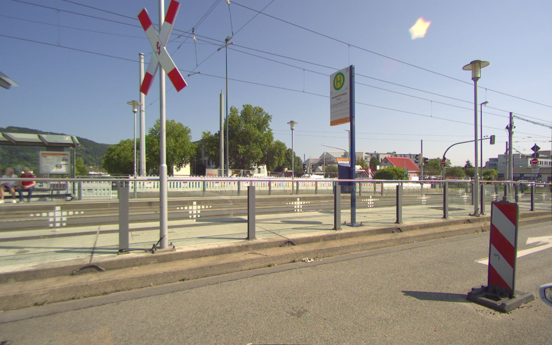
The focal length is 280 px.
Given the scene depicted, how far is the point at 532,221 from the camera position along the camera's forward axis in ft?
30.3

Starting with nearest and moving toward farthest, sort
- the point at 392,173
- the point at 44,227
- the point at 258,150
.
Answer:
the point at 44,227 → the point at 392,173 → the point at 258,150

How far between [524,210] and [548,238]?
148 inches

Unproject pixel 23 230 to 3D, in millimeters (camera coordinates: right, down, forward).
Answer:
(-5723, 1205, 6361)

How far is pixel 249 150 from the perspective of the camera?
203 feet

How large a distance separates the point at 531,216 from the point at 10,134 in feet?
62.7

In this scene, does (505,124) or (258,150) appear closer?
(505,124)

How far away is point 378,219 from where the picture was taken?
704 cm

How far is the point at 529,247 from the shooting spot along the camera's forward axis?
604cm

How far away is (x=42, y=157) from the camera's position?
38.8 ft

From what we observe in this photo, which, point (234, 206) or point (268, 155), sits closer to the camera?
point (234, 206)

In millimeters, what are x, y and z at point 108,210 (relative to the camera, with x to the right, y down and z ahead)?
(-5691, 1157, 9522)

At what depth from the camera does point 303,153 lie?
3335 cm

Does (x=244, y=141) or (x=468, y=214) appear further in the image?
(x=244, y=141)

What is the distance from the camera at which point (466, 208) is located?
9612 mm

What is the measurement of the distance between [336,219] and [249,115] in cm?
6398

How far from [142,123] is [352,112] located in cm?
1803

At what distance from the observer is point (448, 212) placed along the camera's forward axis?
8610 mm

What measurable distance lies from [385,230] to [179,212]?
20.4 ft

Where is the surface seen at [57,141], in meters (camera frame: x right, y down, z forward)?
(-9.36, -1.33, 12.00)

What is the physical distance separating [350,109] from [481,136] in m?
36.4

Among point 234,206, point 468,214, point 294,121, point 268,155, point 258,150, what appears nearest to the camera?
point 468,214

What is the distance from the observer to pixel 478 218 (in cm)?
843
